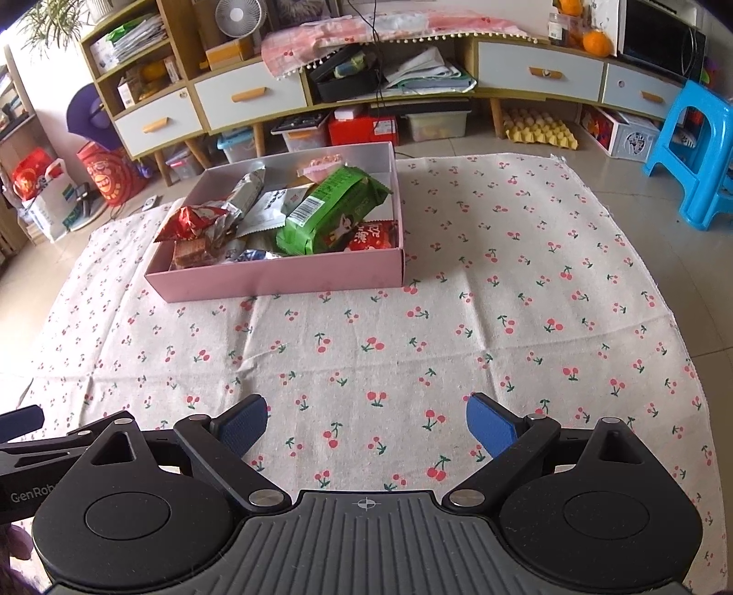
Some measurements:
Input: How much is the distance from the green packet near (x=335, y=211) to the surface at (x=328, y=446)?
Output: 18.9 centimeters
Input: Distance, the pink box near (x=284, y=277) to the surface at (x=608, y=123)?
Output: 132.9 centimeters
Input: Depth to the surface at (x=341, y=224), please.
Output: 29.1 centimeters
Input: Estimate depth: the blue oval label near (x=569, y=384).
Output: I don't see a blue oval label.
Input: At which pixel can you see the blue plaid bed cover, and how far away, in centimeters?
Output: The camera can't see the blue plaid bed cover from here.
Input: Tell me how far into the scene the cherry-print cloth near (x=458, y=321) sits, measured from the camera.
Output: 26.7 centimeters
